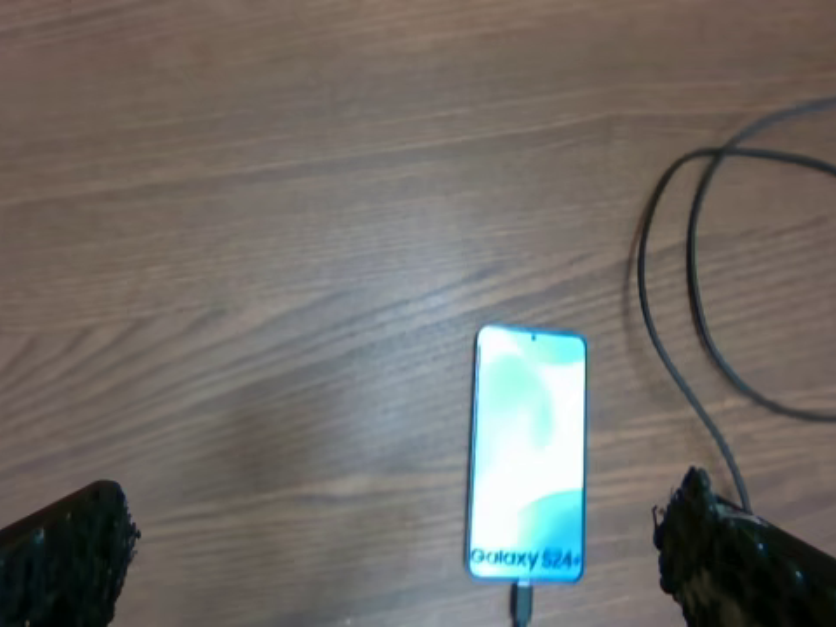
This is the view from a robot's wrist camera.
Q: Which way must you shift to be aligned with the phone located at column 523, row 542: left or right?
A: right
Q: How far from the camera would you say the phone is? Give it in metres.
A: 0.353
